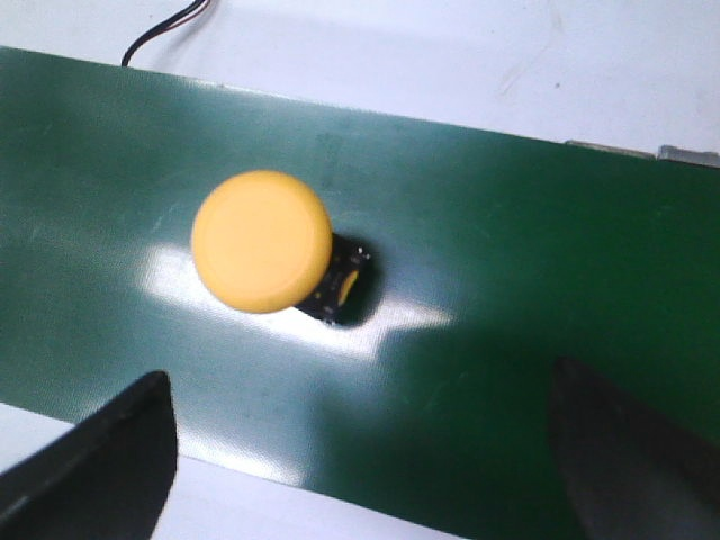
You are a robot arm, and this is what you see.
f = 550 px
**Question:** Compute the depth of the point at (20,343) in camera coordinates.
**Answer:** 22.7 centimetres

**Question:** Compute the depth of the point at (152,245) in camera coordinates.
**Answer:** 22.6 centimetres

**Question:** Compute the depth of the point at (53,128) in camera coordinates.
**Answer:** 23.9 centimetres

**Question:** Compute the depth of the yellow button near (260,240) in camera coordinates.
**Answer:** 14.2 centimetres

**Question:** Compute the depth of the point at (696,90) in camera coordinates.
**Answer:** 27.6 centimetres

